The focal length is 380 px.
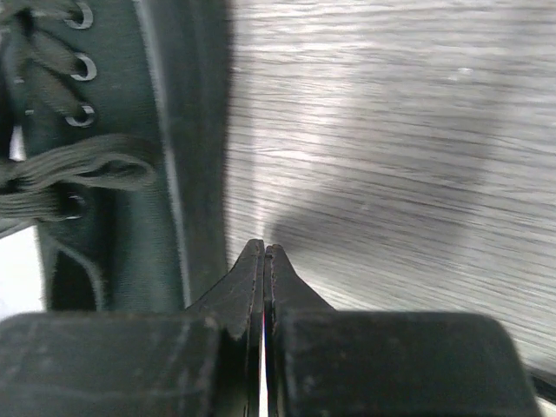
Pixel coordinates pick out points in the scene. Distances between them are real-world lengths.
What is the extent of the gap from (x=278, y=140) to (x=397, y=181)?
1.74 inches

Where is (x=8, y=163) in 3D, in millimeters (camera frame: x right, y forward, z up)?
(-91, 124, 15)

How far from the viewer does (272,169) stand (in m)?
0.142

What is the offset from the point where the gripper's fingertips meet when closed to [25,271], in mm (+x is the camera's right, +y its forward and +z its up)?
(-219, 178, -39)

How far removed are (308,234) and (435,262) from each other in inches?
1.80

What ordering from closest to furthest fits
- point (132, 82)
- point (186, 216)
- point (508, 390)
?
point (508, 390), point (132, 82), point (186, 216)

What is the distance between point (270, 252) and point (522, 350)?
8.5 centimetres

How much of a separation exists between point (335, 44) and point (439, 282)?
0.082 metres

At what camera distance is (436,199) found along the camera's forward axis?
0.113 m

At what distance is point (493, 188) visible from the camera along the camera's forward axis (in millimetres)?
104

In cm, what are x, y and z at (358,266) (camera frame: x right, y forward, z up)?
(2.9, 13.7, -2.1)

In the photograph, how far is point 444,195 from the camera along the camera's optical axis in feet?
0.366

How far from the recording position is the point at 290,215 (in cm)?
14.5

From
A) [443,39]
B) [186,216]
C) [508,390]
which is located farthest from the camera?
[186,216]

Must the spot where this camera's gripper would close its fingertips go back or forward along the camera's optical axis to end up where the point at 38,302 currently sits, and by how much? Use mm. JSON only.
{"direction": "forward", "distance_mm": 190}

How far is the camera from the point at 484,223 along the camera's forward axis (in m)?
0.109

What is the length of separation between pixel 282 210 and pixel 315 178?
2.1 cm

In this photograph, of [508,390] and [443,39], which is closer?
[508,390]

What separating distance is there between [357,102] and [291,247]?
0.204ft

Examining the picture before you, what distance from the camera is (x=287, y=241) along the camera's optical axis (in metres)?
0.151

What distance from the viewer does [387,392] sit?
0.031 m

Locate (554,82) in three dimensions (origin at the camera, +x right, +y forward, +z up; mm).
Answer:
(65, 89, 30)

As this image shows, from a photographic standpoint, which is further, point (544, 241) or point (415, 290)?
point (415, 290)

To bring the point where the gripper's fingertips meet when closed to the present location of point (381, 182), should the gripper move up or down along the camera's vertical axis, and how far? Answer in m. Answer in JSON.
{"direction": "up", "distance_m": 0.026}

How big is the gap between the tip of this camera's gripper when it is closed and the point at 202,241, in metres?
0.025

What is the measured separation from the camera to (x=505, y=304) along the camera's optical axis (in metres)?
0.113

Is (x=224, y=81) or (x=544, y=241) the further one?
(x=224, y=81)
